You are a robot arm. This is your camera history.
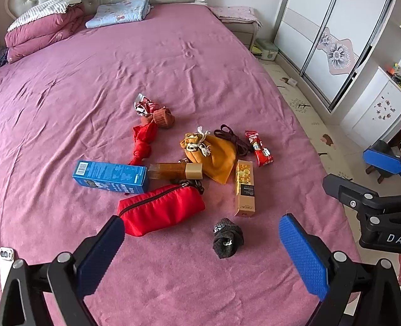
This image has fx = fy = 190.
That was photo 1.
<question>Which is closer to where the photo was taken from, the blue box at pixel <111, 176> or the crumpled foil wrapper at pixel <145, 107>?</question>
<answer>blue box</answer>
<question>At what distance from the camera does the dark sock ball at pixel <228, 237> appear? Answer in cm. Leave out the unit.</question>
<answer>31.7</answer>
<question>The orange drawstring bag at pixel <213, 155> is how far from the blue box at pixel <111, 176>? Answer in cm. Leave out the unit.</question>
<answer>23.6</answer>
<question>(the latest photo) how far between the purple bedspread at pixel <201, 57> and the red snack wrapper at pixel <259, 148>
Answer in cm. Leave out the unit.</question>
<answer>50.1</answer>
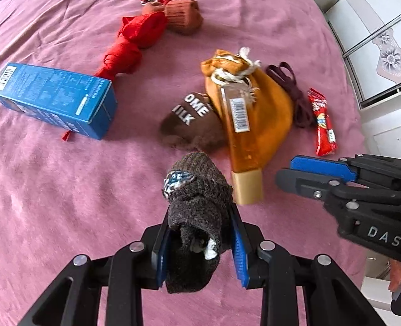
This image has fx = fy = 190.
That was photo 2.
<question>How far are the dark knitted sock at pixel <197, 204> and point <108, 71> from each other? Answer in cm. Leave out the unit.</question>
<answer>17.6</answer>
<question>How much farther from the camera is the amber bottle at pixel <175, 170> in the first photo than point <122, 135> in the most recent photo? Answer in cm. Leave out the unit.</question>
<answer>21.6</answer>
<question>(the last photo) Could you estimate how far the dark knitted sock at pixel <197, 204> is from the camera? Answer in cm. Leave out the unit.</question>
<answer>9.2</answer>
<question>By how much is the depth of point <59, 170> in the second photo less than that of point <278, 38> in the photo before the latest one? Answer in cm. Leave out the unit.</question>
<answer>153.9</answer>
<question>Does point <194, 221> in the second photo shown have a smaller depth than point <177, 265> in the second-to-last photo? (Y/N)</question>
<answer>Y</answer>
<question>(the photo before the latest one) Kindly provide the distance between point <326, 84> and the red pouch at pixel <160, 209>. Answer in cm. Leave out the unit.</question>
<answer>169.0</answer>
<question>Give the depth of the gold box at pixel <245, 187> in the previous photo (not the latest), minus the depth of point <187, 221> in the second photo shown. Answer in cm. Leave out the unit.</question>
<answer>30.6</answer>
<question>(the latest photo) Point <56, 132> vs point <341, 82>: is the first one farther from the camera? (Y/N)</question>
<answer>N</answer>
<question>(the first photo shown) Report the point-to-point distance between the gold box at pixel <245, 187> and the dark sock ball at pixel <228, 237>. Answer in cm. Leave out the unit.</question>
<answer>11.7</answer>
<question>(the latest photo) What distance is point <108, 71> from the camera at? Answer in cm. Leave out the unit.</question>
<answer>17.5</answer>
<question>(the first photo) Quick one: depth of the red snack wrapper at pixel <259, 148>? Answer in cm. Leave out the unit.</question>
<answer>47.0</answer>
